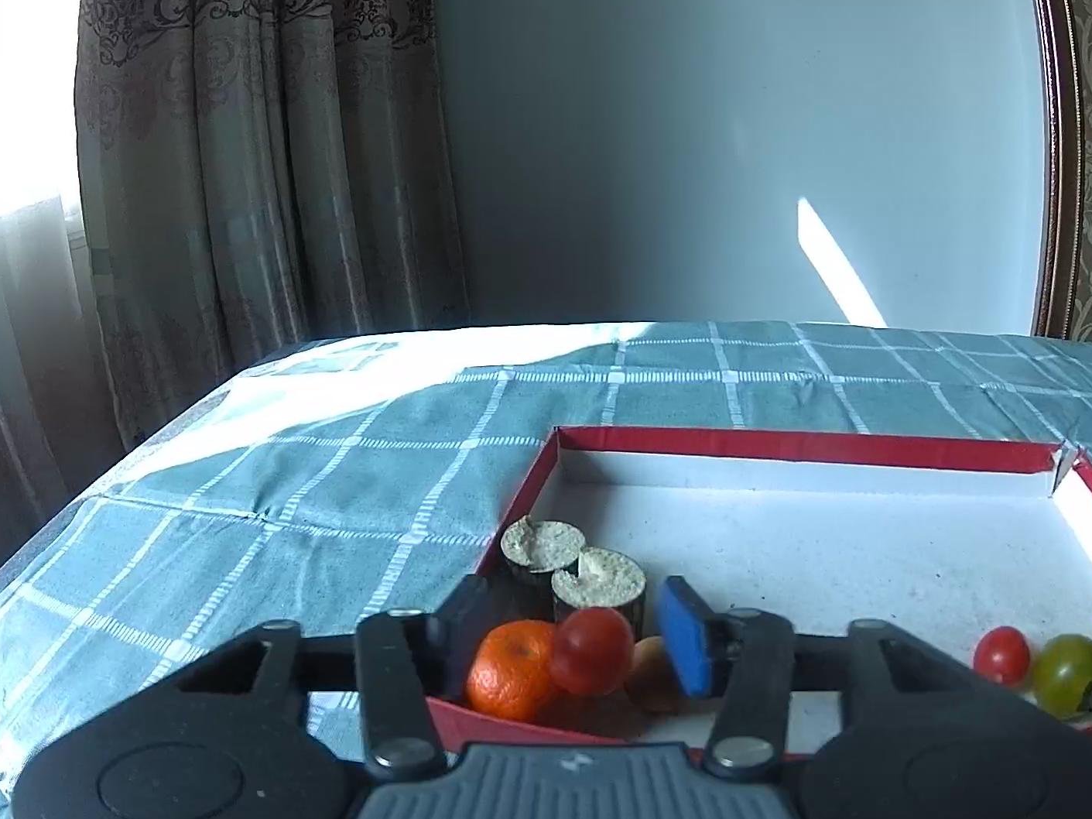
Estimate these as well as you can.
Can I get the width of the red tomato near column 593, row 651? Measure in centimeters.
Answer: About 2.5 cm.
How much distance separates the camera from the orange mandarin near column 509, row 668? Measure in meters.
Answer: About 0.170 m.
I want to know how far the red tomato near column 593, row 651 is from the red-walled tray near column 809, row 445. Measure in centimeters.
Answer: About 18.5 cm.
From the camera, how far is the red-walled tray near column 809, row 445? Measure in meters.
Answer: About 0.292 m.
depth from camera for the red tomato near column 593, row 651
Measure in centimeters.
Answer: About 16.6 cm.
